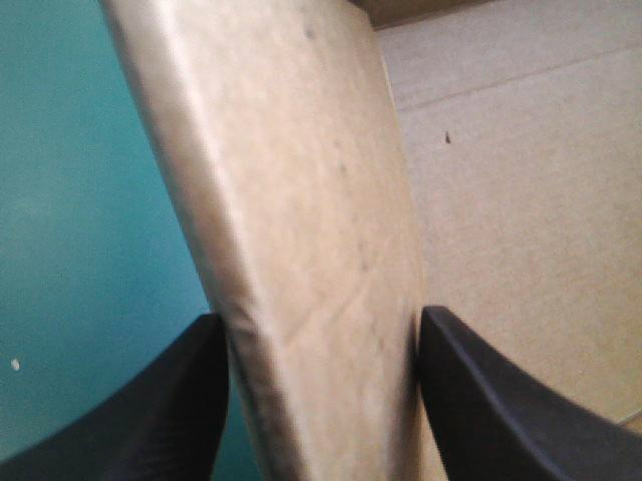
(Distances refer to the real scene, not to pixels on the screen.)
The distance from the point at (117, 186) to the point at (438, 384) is 31.1 cm.
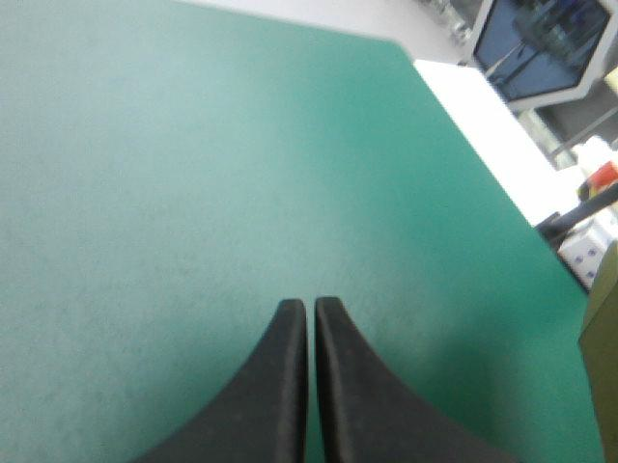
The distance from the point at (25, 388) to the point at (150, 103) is 27.5 cm.
